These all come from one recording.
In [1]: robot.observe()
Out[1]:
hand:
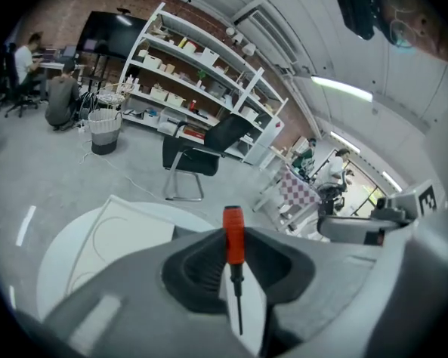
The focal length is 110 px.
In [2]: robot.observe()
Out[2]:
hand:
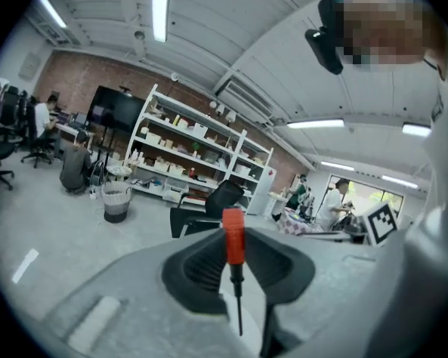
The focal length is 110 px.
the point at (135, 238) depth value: 1.12 m
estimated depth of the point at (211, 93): 2.41 m
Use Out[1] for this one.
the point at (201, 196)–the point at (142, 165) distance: 0.82 m
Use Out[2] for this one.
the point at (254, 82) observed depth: 1.84 m
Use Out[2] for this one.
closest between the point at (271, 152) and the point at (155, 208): the point at (155, 208)
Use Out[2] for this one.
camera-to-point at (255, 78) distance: 1.70 m
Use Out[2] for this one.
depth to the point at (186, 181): 2.47 m
